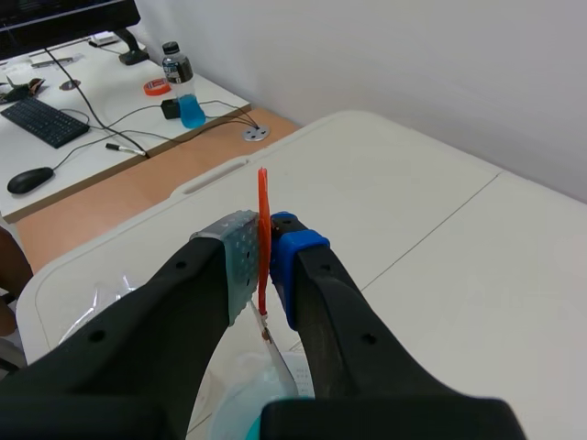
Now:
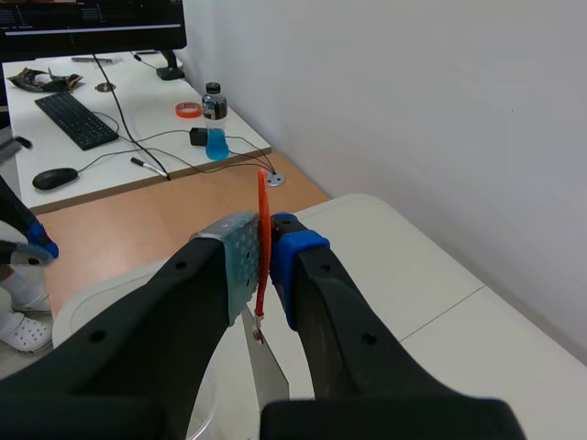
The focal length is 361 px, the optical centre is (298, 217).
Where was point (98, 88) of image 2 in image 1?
[63, 87]
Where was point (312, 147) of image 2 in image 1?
[289, 88]
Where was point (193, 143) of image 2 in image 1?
[167, 117]
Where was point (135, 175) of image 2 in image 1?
[112, 160]
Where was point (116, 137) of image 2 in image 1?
[88, 128]
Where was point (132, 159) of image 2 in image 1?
[107, 145]
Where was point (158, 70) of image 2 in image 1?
[120, 56]
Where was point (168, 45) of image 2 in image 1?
[120, 23]
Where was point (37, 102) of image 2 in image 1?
[2, 113]
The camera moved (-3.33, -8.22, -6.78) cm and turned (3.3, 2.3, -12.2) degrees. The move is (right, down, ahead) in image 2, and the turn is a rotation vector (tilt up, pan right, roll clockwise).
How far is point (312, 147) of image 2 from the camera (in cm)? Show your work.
Match in image 1: (289, 88)
Lens distortion: small
With the camera's turn undone = (289, 88) rotated by (-3.3, -2.3, 12.2) degrees = (300, 110)
Parallax in y = 110 − 147 = -37 px
Pixels from centre = 110 − 217 = -107 px
Depth = (focal length × move down − pixels from centre × move ahead) / parallax = (361 × (-8.22) − (-107) × (-6.78)) / (-37) = (-2967.42 − 725.46) / (-37) = -3692.88 / (-37) = 99.8 cm
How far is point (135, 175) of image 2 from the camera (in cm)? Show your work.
Match in image 1: (112, 160)
Lens distortion: small
With the camera's turn undone = (112, 160) rotated by (-3.3, -2.3, 12.2) degrees = (110, 140)
Parallax in y = 140 − 175 = -35 px
Pixels from centre = 140 − 217 = -77 px
Depth = (focal length × move down − pixels from centre × move ahead) / parallax = (361 × (-8.22) − (-77) × (-6.78)) / (-35) = (-2967.42 − 522.06) / (-35) = -3489.48 / (-35) = 99.7 cm
